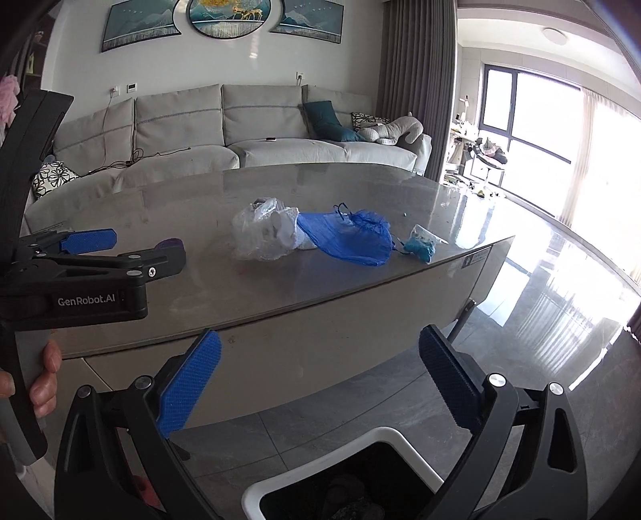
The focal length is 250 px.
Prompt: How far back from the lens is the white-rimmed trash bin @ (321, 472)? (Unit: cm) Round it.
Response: 20 centimeters

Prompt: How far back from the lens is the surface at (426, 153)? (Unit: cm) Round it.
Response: 192 centimeters

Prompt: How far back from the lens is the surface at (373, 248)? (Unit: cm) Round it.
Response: 32 centimeters

